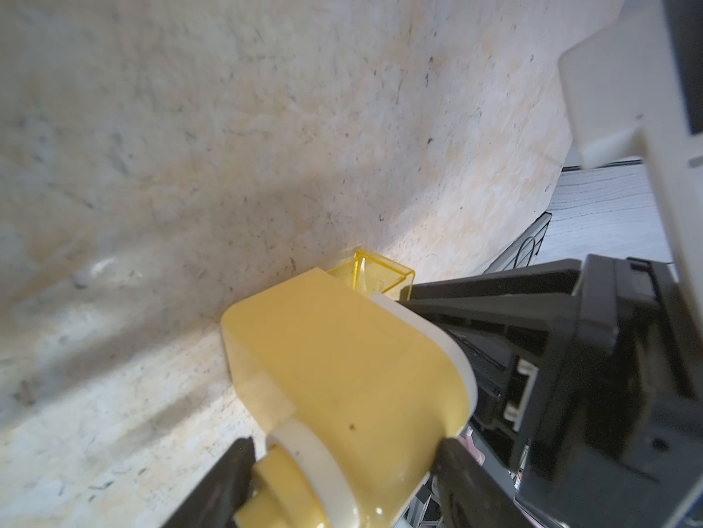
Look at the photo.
Input: what is distance of the surface at (455,237) to the camera
(1) 0.511 meters
(2) 0.268 meters
Output: (2) 0.268 meters
Input: From this vantage point, how far off is the surface at (462,208)?
(1) 0.254 meters
(2) 0.546 meters
(3) 1.176 meters
(4) 0.118 meters
Output: (1) 0.254 meters
Input: how far away is the surface at (283,90) from the camera in this shot
(1) 0.096 meters
(2) 0.044 meters
Output: (1) 0.096 meters
Input: Which is nearer to the camera, would you say: the surface at (52,407) or the surface at (602,217)?
(1) the surface at (52,407)
(2) the surface at (602,217)
Output: (1) the surface at (52,407)
